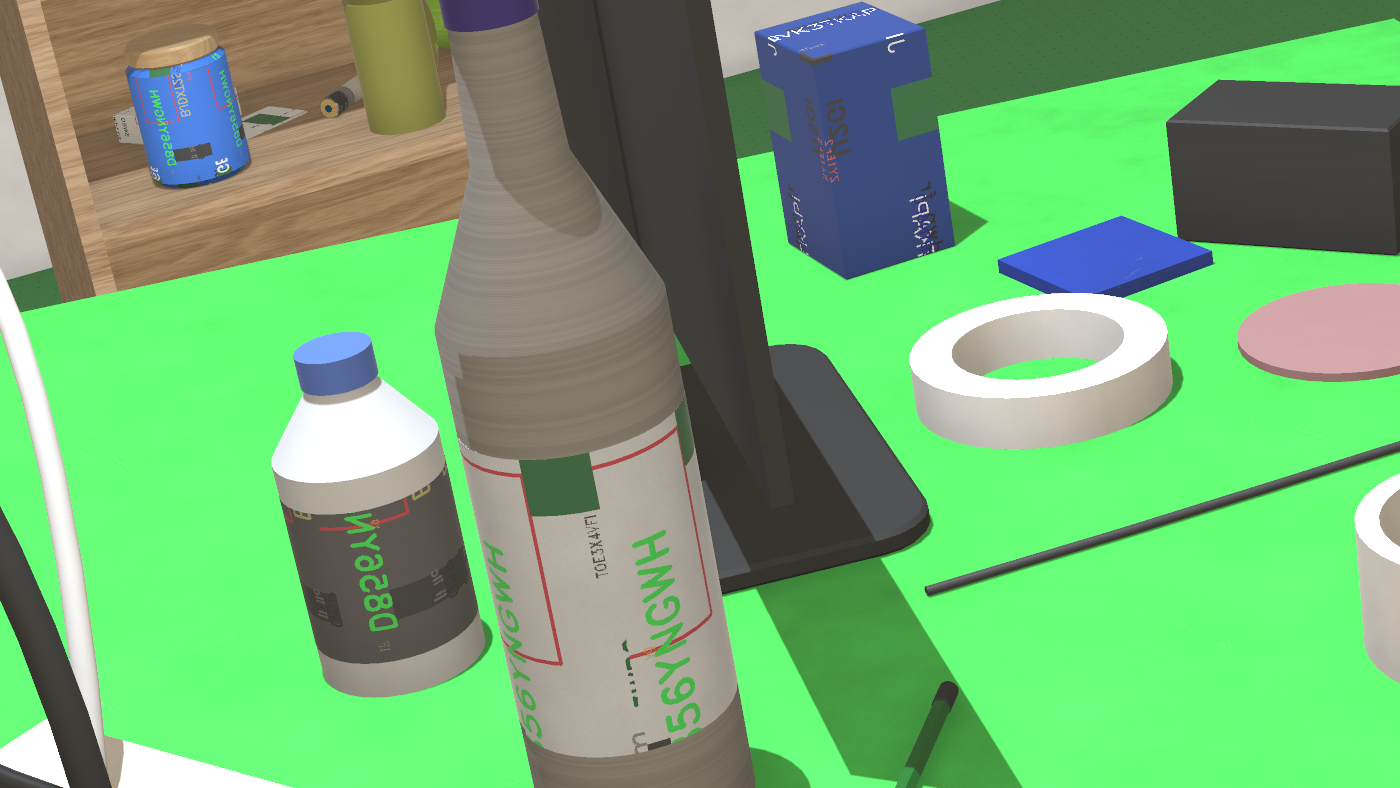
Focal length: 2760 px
Query: Along the viewing direction, how far away is the box located at [856, 138]? Use meters. Just the number.
Result: 1.36
Query: Find how much deeper the surface at [1349, 100] is than the surface at [1052, 502] in this image. Use meters. Just the number.
Result: 0.20
Query: Estimate the camera's range to the bottle located at [374, 527]. Use meters. Just the number.
Result: 1.03
Query: How far would I have to move to get from the block located at [1289, 166] to the surface at [1349, 100] in a straight line? Use meters. Just the number.
Result: 0.05
